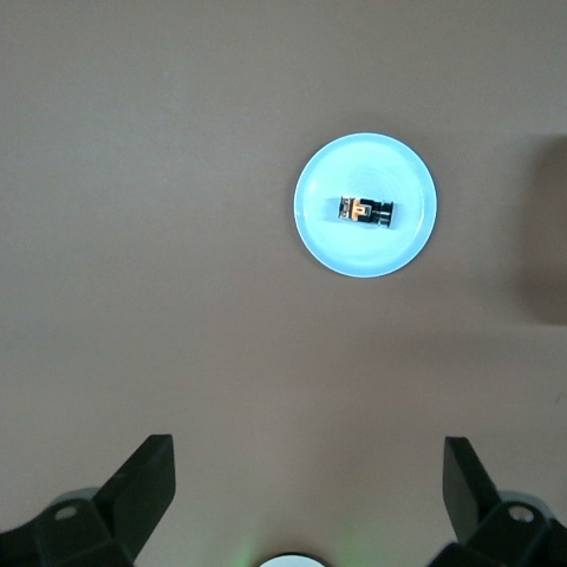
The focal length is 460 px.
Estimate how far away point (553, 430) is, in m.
0.673
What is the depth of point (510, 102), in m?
0.595
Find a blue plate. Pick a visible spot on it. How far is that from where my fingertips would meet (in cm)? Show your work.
Where the fingertips would meet: pixel (309, 461), depth ≈ 16.4 cm
Blue plate: pixel (366, 165), depth ≈ 59.9 cm
Forward = object depth − fingertip depth = 59.9 − 16.4 = 43.5 cm
Right of the fingertips ≈ 4.8 cm
Down from the fingertips ≈ -22.3 cm
Total distance = √(forward² + right² + down²) = √(43.5² + 4.8² + (-22.3)²) = 49.1 cm
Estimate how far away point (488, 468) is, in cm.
68.2
